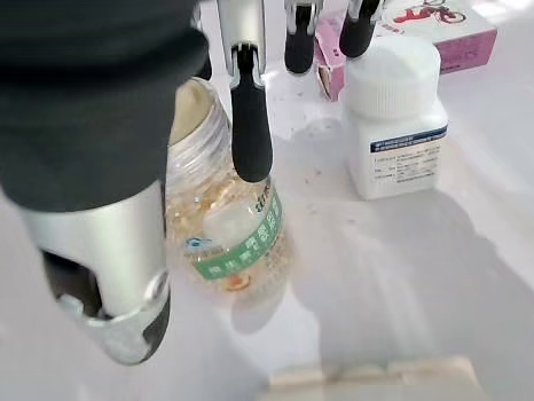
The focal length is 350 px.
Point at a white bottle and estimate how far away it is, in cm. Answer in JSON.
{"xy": [395, 120], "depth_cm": 14.0}
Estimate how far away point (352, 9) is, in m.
0.131
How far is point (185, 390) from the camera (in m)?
0.129
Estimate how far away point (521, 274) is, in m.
0.137
